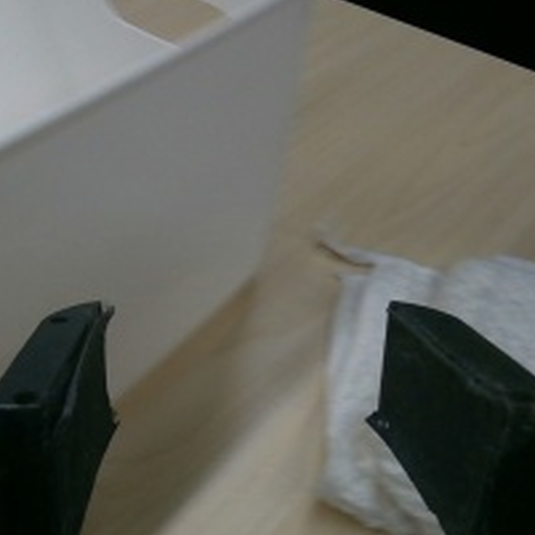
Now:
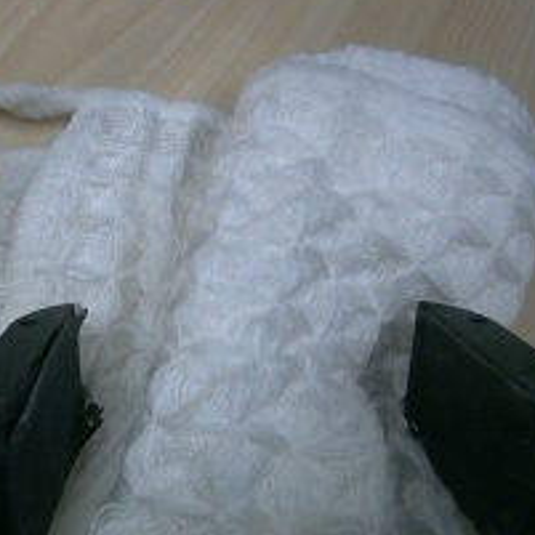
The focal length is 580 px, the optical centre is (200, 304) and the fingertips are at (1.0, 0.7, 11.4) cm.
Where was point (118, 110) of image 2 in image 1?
[398, 265]
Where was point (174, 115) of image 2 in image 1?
[422, 272]
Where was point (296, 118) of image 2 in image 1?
[476, 275]
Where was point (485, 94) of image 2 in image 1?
out of view
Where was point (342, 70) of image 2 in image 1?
[497, 262]
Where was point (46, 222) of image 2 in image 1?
[371, 309]
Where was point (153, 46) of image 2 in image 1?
[414, 240]
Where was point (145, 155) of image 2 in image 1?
[414, 286]
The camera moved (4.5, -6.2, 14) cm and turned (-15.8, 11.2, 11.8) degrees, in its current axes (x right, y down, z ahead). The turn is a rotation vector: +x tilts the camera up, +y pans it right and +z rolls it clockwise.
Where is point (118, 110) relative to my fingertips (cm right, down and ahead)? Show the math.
Match in image 1: (398, 265)
Lens distortion: small
Corrected for the turn = (398, 265) rotated by (15.8, -11.2, -11.8) degrees = (258, 73)
Disparity in x = 258 - 118 = 140 px
Pixels from centre = 258 - 200 = 58 px
Depth = (focal length × move right - pixels from centre × move ahead) / disparity = (580 × 4.5 - 58 × 14) / 140 = (2610 - 812) / 140 = 1798 / 140 = 12.8 cm
Right of the camera = (x - centre x) × depth / focal length = (118 - 200) × 12.8 / 580 = -1.8 cm
Down from the camera = (y - centre y) × depth / focal length = (110 - 304) × 12.8 / 580 = -4.3 cm
Offset = (right, down, depth) - fingertips = (-1.8, -4.3, 12.8) - (1.0, 0.7, 11.4) = (-2.8, -5.0, 1.4) cm
Between the fingers? no
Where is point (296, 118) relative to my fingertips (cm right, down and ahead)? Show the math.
Match in image 1: (476, 275)
Lens distortion: too large to triangulate
Depth ≈ 10.3 cm
Right of the camera = (x - centre x) × depth / focal length = (296 - 200) × 10.3 / 580 = 1.7 cm
Down from the camera = (y - centre y) × depth / focal length = (118 - 304) × 10.3 / 580 = -3.3 cm
Offset = (right, down, depth) - fingertips = (1.7, -3.3, 10.3) - (1.0, 0.7, 11.4) = (0.7, -4.0, -1.1) cm
Between the fingers? no
